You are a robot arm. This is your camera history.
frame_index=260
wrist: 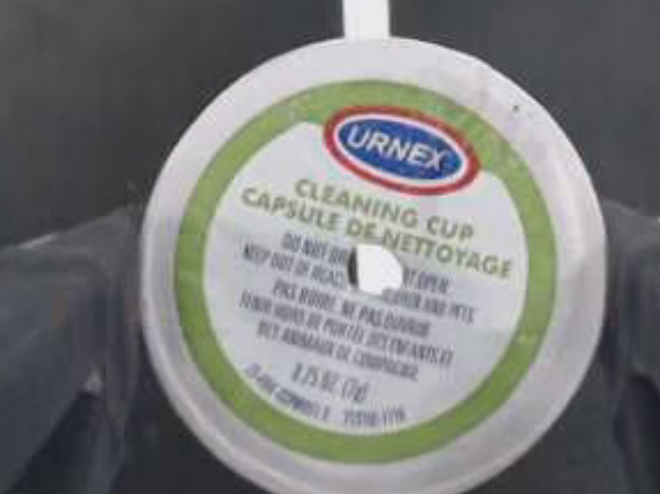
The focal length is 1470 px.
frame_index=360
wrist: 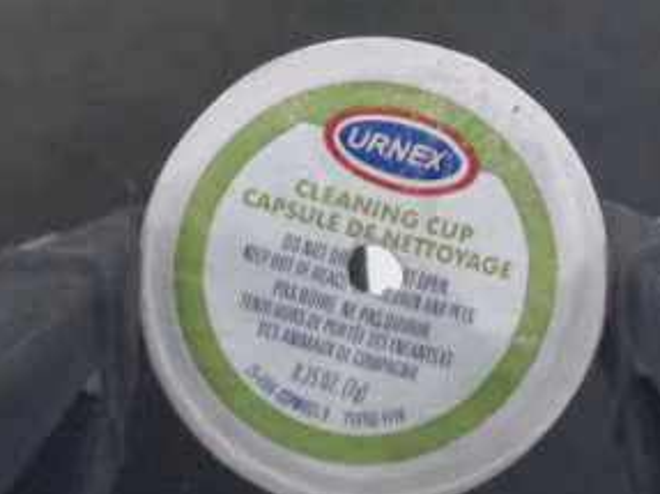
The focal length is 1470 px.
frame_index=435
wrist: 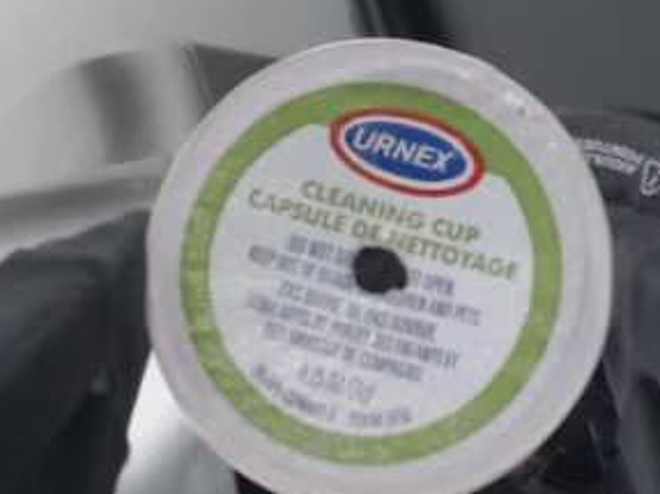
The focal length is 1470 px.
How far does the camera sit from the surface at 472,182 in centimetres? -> 11.4 centimeters
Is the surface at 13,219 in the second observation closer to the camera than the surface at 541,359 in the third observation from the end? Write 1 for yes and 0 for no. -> 0
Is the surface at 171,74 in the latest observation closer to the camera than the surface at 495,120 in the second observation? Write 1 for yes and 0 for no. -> 0
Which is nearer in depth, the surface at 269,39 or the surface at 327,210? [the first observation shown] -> the surface at 327,210
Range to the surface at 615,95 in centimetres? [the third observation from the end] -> 28.9 centimeters
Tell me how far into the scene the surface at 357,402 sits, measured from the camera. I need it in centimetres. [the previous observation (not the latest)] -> 11.3 centimeters
